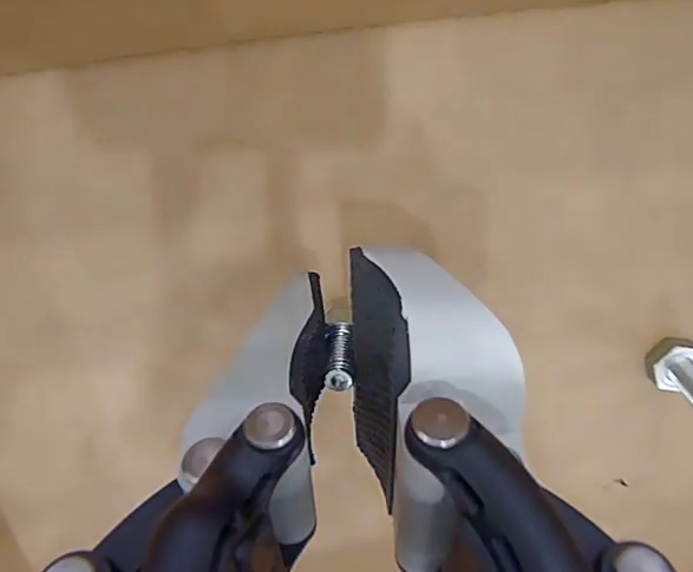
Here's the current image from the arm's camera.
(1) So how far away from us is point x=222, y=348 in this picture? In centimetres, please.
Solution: 14.9 cm
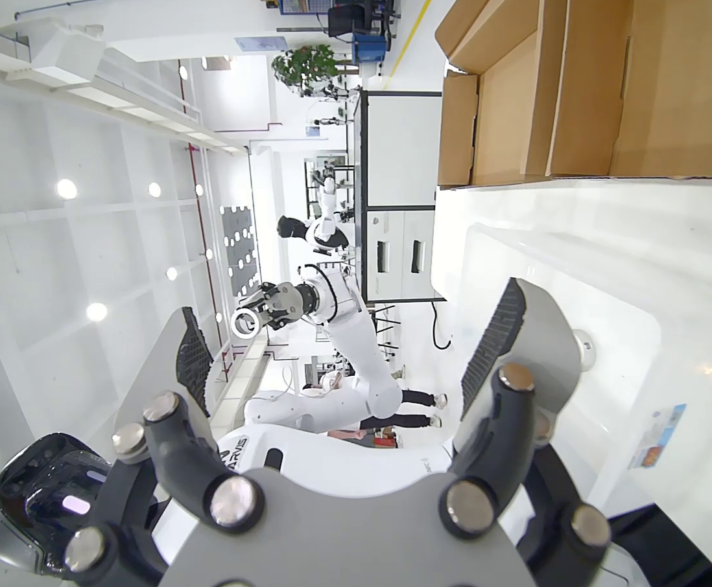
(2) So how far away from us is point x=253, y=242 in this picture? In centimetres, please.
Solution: 660.4 cm
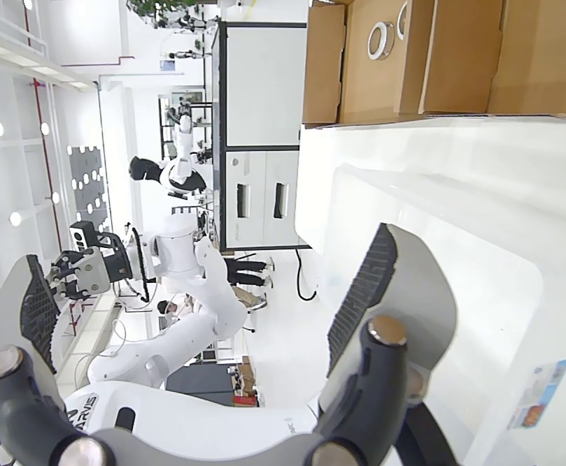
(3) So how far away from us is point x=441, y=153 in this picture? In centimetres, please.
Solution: 42.0 cm
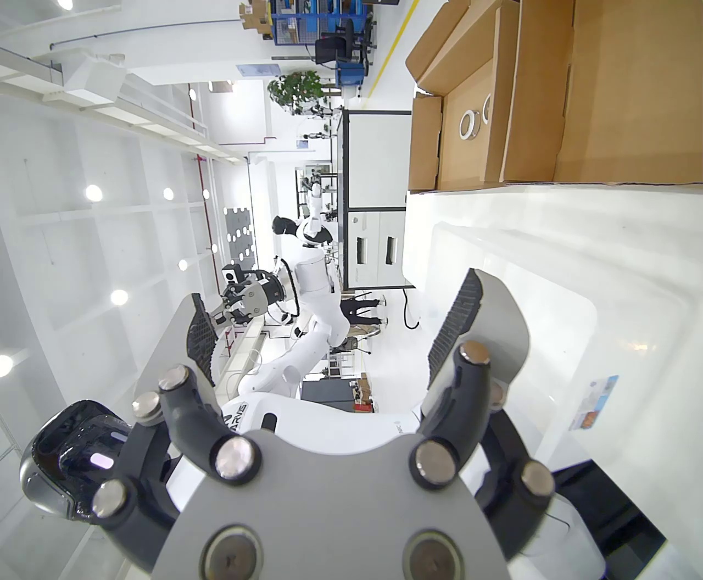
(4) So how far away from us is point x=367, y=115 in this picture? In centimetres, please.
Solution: 93.3 cm
